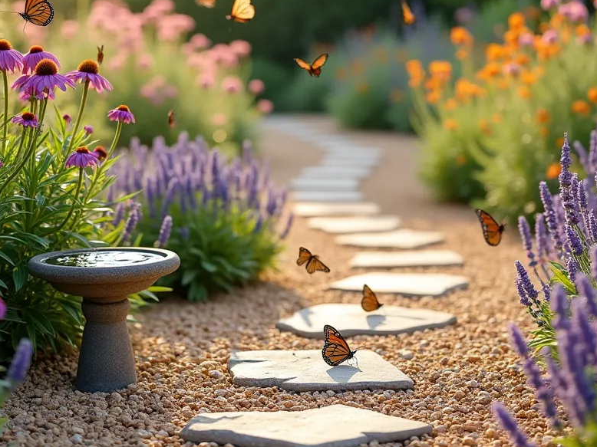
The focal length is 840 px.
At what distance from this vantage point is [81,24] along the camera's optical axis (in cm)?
981

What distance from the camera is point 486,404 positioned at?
307 cm

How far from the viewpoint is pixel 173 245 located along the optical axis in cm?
453

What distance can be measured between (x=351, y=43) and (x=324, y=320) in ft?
39.6

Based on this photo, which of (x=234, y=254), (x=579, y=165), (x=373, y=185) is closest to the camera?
(x=234, y=254)

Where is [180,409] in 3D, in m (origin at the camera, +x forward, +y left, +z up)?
(3.01, 0.42, -0.67)

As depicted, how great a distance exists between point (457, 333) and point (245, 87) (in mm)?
12421

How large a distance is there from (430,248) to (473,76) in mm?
3303

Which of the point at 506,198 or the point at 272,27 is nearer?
the point at 506,198

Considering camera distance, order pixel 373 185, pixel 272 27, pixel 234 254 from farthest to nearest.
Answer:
1. pixel 272 27
2. pixel 373 185
3. pixel 234 254

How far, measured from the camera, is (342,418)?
2802 millimetres

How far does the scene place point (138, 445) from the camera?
8.80 feet

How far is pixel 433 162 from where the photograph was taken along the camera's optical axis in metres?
7.57

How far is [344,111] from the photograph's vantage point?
42.0 feet

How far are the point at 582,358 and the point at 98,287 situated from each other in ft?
5.36

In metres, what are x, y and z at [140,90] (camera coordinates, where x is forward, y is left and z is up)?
(8.75, 1.66, 1.40)

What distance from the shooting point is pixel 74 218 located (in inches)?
129

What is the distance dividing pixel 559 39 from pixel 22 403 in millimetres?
5020

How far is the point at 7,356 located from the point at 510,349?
210 cm

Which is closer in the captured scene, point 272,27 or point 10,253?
point 10,253

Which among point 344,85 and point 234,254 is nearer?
point 234,254

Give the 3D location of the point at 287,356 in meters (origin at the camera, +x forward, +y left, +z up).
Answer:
(3.52, 0.05, -0.56)

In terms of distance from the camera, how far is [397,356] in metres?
3.62
